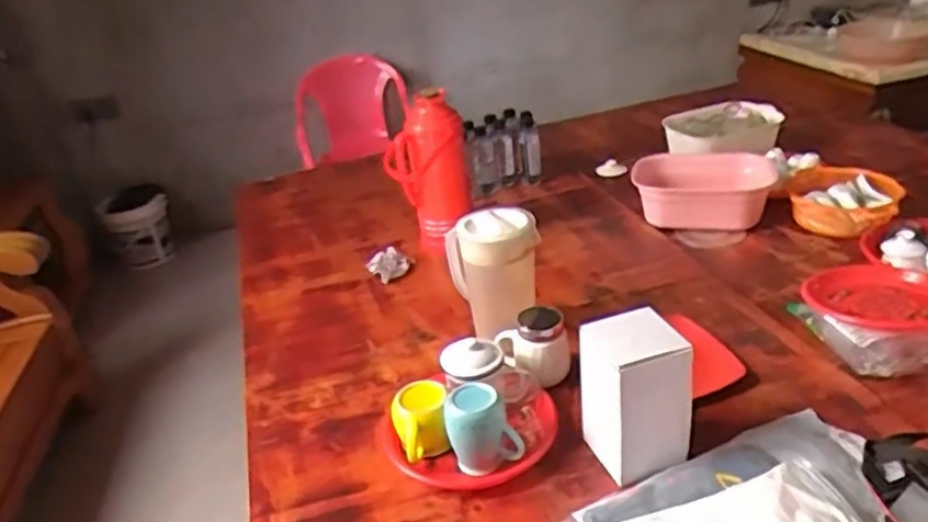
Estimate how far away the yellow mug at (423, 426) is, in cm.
104.4
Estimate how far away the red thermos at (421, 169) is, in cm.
159.0
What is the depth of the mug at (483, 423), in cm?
100.4
